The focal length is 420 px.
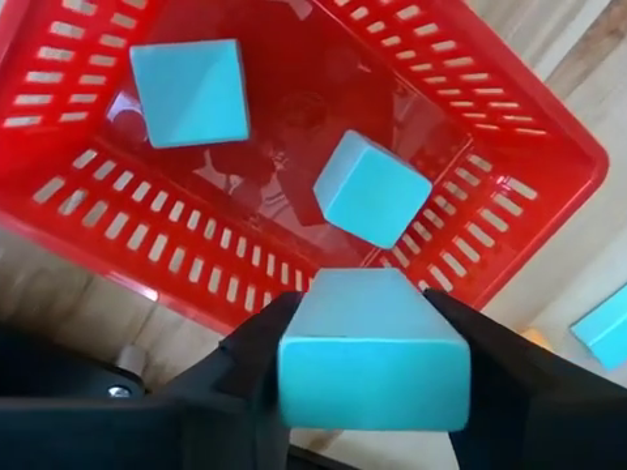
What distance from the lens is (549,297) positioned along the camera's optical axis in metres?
0.22

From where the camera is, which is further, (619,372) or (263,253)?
(619,372)

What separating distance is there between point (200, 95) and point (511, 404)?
0.370 ft

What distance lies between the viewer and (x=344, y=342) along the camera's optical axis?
6.5 centimetres

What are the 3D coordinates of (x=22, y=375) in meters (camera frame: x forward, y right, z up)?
(0.174, -0.119, -0.057)

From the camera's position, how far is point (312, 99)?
16.1cm

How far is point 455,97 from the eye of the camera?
0.482 feet

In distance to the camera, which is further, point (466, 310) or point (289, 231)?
point (289, 231)

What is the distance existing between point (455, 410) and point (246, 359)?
1.34 inches

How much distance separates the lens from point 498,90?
0.12 meters

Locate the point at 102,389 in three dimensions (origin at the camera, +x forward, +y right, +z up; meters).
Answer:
(0.178, -0.088, -0.065)

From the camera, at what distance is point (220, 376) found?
0.209 ft

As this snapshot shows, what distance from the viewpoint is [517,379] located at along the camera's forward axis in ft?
0.20

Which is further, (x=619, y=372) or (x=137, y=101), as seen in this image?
(x=619, y=372)

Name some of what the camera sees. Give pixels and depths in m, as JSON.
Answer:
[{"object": "smooth teal bar", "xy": [371, 351], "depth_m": 0.064}, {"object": "red bin", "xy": [29, 97], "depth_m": 0.112}]

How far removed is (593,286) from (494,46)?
0.557ft

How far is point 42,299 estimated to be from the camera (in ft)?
0.61

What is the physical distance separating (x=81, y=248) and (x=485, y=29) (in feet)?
0.39
